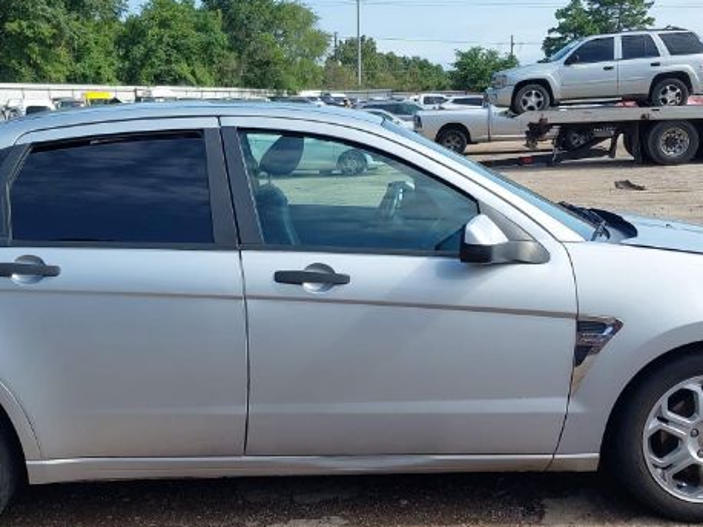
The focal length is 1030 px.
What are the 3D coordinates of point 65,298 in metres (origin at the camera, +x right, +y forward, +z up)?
(-1.08, 3.84, -0.13)

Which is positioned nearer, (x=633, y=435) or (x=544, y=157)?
(x=633, y=435)

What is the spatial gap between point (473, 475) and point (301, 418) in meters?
1.11

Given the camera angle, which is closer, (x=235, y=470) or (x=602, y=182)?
(x=235, y=470)

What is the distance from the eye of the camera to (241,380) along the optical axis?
3921 mm

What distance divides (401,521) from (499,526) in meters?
0.39

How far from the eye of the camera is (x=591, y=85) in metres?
22.0

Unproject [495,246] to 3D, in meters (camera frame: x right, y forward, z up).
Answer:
(0.54, 3.95, 0.06)

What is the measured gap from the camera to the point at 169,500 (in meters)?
4.43

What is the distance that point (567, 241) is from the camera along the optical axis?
162 inches

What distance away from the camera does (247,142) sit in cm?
415

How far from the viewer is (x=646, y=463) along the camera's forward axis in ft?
13.5

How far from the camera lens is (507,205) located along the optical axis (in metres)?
4.13

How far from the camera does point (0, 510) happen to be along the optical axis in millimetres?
3932

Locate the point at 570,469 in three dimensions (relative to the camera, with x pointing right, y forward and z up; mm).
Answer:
(865, 4156, -817)

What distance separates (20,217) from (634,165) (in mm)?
19621

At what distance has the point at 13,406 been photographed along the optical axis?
385 centimetres

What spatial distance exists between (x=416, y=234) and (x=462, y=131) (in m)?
22.2

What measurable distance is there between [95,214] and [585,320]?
1.94 m

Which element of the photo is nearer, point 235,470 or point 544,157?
point 235,470

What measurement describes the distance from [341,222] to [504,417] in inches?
39.0
